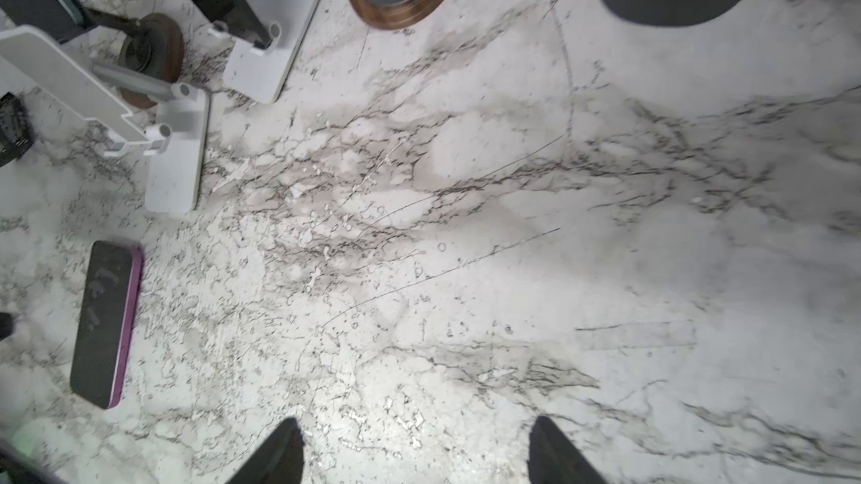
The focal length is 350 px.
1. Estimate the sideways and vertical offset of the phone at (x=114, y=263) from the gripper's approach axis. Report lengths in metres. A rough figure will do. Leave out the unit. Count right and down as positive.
(-0.29, 0.08)
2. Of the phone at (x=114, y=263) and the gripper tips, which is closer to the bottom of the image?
the gripper tips
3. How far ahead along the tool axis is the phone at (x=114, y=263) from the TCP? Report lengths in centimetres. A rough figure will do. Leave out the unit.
24
